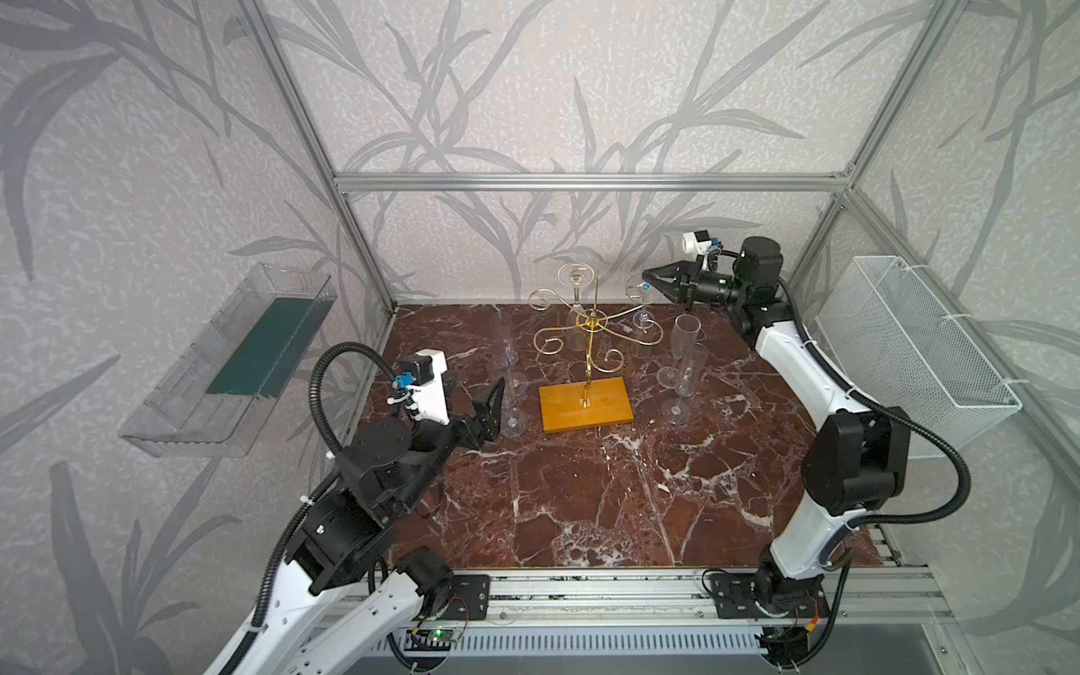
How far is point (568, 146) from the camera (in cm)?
92.9
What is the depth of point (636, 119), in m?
0.885
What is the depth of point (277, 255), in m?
0.817
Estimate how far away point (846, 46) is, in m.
0.787
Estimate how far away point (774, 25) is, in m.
0.759
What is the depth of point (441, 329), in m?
1.182
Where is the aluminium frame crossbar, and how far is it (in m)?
(809, 181), 0.960 m
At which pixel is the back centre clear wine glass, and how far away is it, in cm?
(575, 275), 81.2 cm
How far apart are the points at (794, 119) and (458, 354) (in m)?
0.963
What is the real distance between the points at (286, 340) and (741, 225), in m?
1.043
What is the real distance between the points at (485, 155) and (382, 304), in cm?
57.0
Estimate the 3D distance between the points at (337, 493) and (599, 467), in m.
0.573
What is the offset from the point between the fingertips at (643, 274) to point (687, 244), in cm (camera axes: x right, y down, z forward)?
8.0, -5.4, -0.8
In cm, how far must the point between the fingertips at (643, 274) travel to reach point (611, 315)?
9.8
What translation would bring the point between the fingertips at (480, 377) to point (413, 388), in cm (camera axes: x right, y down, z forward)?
-5.2, 0.2, -12.5
